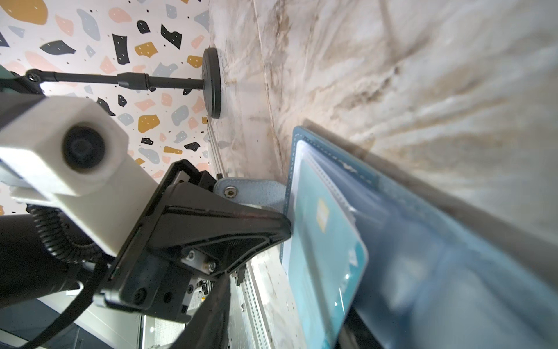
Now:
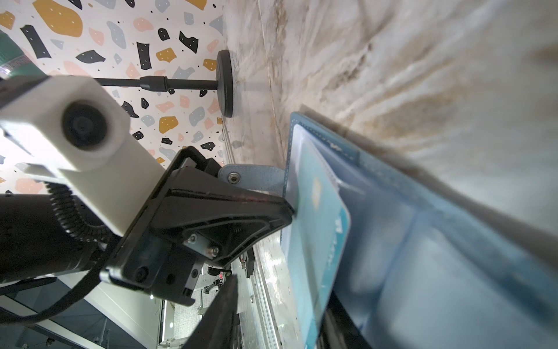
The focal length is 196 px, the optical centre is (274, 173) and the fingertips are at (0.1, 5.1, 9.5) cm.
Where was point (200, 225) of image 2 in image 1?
[200, 243]
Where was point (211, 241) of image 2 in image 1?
[208, 256]
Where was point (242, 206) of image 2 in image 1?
[243, 222]
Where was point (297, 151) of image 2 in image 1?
[300, 166]
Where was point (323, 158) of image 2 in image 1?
[333, 182]
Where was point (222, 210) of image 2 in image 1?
[223, 227]
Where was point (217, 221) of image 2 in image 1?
[218, 238]
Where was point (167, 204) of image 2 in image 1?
[164, 222]
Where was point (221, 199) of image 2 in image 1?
[221, 216]
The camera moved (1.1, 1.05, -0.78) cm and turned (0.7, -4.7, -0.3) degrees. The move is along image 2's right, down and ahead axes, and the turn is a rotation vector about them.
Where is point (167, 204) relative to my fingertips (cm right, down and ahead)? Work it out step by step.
Same point in image 1: (164, 222)
Lens distortion: small, but non-square pixels can throw off triangulation
Depth ~ 11.8 cm
Right of the camera = (x - centre x) * depth / focal length = (167 - 274) * 11.8 / 196 = -6.4 cm
Down from the camera = (y - centre y) * depth / focal length = (204 - 173) * 11.8 / 196 = 1.9 cm
Offset = (right, down, depth) - fingertips = (-6.4, 1.9, 11.8) - (0.1, 5.1, 9.5) = (-6.5, -3.2, 2.3) cm
If I closed now, would that point be between the fingertips? no
